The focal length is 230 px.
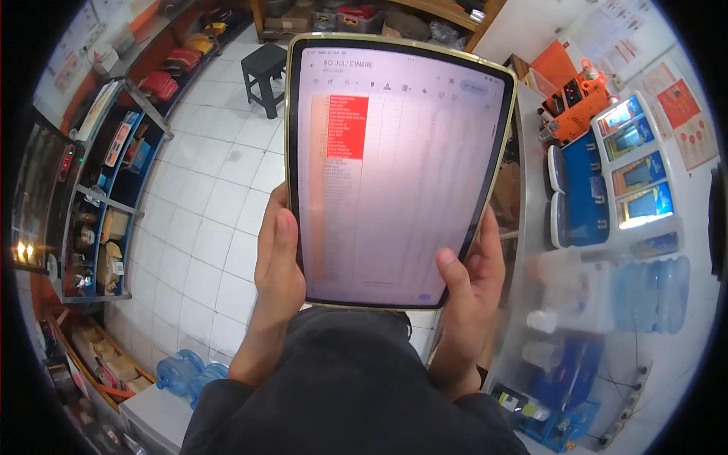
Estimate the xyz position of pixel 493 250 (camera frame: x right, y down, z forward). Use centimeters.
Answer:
(11.0, 2.6, 18.8)

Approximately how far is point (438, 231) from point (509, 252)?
143.5cm

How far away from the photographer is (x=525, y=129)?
97.3 centimetres

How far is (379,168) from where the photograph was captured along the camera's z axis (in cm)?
16.9

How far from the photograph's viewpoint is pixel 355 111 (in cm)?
14.7

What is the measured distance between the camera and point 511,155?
1.572m

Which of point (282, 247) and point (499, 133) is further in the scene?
point (282, 247)

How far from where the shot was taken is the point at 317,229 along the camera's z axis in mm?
196

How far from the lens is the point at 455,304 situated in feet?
0.592

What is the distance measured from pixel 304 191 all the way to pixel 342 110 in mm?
69

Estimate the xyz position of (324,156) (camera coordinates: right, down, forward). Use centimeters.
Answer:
(-3.3, -4.8, 16.3)

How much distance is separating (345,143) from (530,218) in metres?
0.993

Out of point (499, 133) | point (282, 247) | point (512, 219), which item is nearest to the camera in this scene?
point (499, 133)

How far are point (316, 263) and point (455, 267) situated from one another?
125 millimetres

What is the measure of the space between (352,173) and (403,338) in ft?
1.038

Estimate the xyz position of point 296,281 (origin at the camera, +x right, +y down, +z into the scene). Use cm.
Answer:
(-6.4, 5.2, 19.0)

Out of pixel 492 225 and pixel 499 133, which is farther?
pixel 492 225

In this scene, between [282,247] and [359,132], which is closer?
[359,132]

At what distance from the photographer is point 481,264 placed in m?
0.197

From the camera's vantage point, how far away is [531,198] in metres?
0.874

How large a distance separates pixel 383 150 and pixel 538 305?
3.202 feet

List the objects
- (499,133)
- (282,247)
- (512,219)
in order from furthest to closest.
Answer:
1. (512,219)
2. (282,247)
3. (499,133)

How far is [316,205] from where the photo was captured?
184mm
